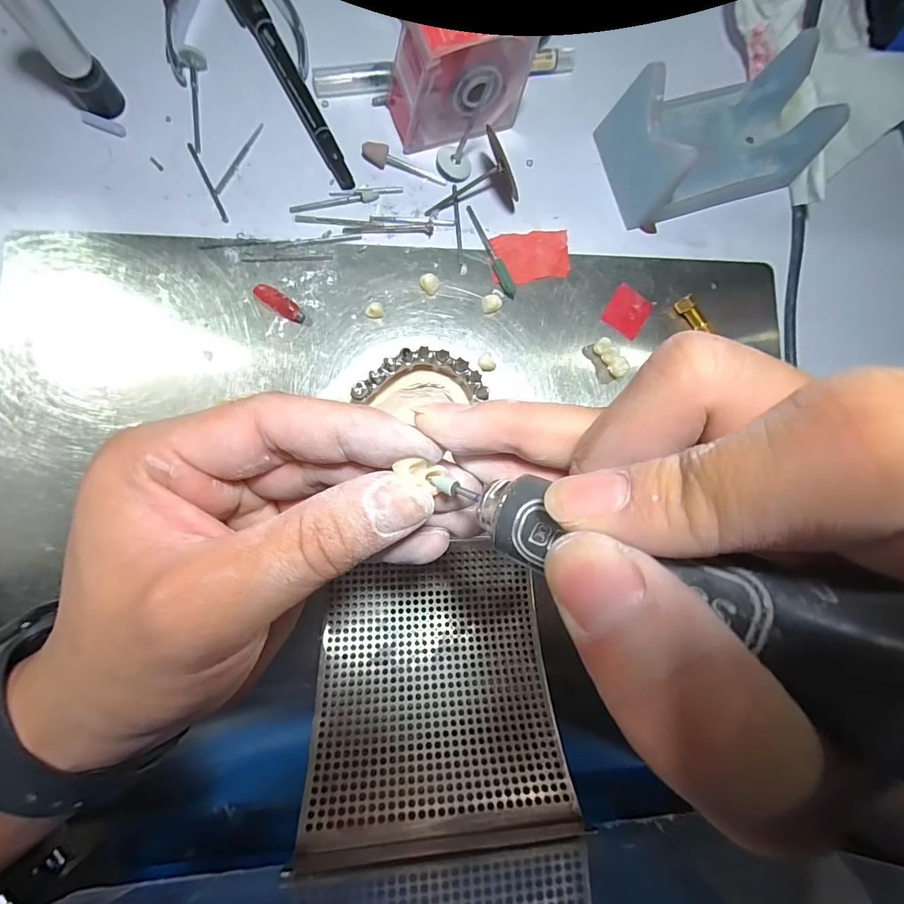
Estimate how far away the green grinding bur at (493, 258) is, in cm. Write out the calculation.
Edge pixels: (471, 207), (513, 299)
Real size ≈ 5.3 cm
Apparent size = √((513 − 471)² + (299 − 207)²) = 101 px
Focal length ≈ 420 px
Distance = focal length × real size / apparent size = 420 × 5.3 / 101 = 22.0 cm
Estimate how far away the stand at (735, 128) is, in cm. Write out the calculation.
Edge pixels: (604, 172), (847, 105)
Real size ≈ 13.3 cm
Apparent size = √((847 − 604)² + (172 − 105)²) = 252 px
Distance = focal length × real size / apparent size = 420 × 13.3 / 252 = 22.2 cm
